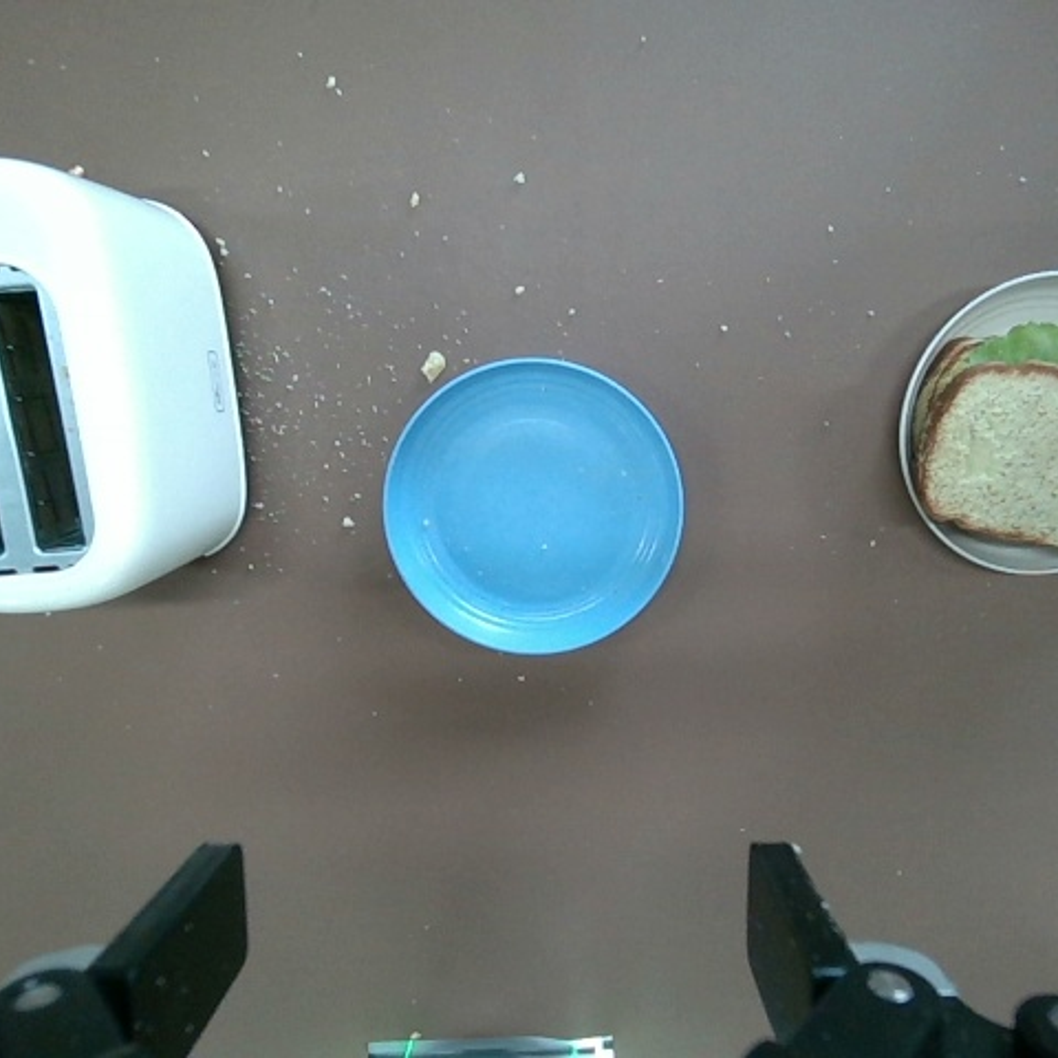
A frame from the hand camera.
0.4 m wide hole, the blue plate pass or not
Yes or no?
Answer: Yes.
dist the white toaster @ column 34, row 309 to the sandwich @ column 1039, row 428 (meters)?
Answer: Roughly 0.569 m.
